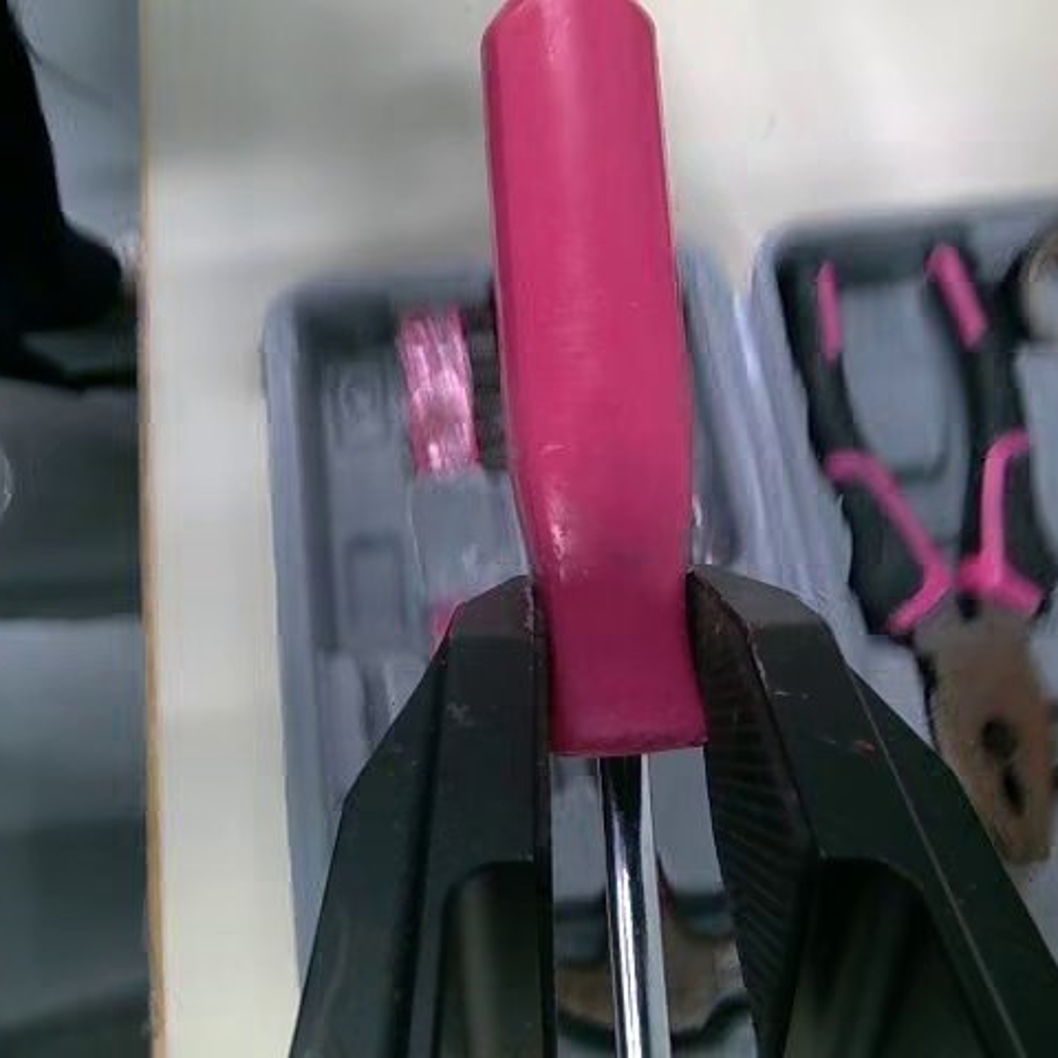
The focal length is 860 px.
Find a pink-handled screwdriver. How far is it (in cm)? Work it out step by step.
Location: (578, 400)
Edge pixels: (522, 532), (687, 519)
Size in pixels = sqrt((687 - 522)^2 + (532 - 519)^2) = 166 px
Real size ≈ 1.8 cm
Depth = focal length * real size / size in pixels = 860 * 1.8 / 166 = 9.3 cm
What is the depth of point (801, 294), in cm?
22.2
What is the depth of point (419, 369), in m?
0.216
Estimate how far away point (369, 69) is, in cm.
26.2
